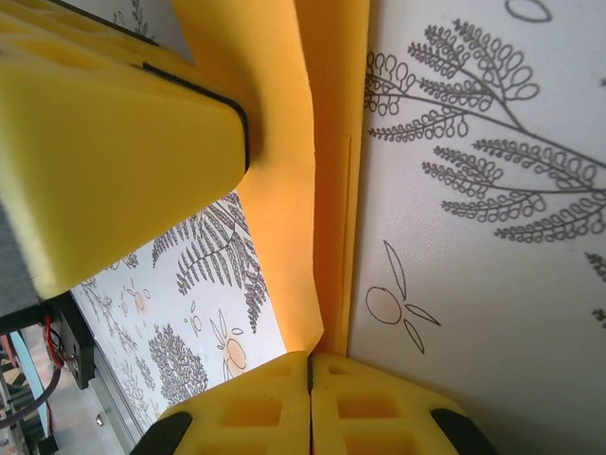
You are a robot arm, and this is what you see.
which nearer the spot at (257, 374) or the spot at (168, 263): The spot at (257, 374).
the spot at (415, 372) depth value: 0.074 meters.
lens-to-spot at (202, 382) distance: 0.150 meters.
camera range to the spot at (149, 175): 0.059 meters.
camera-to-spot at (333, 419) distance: 0.061 meters.
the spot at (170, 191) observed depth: 0.063 meters.
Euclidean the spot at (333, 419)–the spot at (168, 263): 0.106 meters.
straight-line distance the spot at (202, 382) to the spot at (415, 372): 0.105 meters.
